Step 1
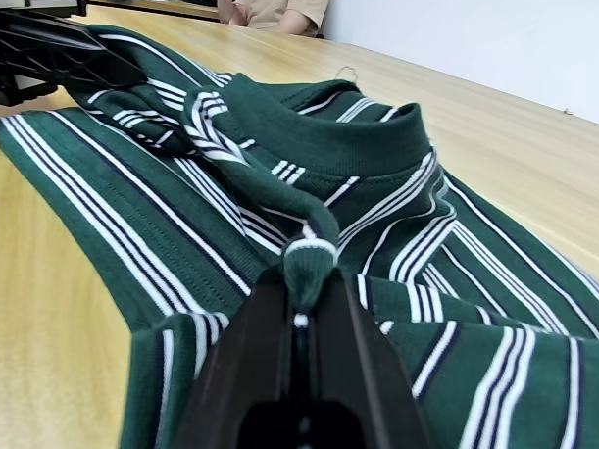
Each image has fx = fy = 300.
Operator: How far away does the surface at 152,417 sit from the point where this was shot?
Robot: 3 in
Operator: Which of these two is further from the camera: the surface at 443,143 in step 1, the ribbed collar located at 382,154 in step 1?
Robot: the surface at 443,143 in step 1
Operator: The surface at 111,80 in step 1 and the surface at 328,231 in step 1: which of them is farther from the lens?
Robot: the surface at 111,80 in step 1
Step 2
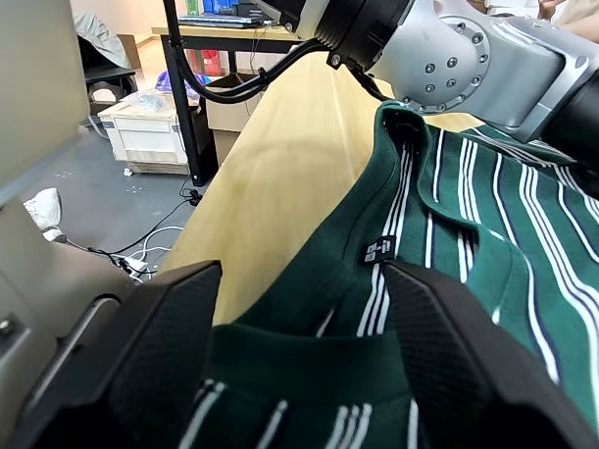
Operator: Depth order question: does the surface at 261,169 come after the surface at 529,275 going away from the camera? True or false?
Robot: true
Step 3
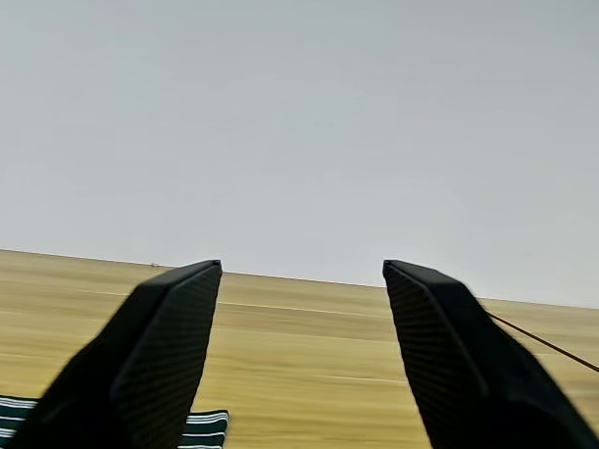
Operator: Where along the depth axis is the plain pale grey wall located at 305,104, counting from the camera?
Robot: 23 in
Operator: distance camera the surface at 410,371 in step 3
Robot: 3 in
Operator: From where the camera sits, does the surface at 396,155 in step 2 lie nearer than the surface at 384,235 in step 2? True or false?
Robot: false
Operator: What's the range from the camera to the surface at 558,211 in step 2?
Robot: 7 in
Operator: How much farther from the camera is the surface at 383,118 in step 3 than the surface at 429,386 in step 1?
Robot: 19 in
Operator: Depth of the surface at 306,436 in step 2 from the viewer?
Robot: 3 in
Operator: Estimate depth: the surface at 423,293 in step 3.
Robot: 3 in
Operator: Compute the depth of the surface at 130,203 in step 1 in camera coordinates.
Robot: 6 in
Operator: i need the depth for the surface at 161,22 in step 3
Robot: 22 in
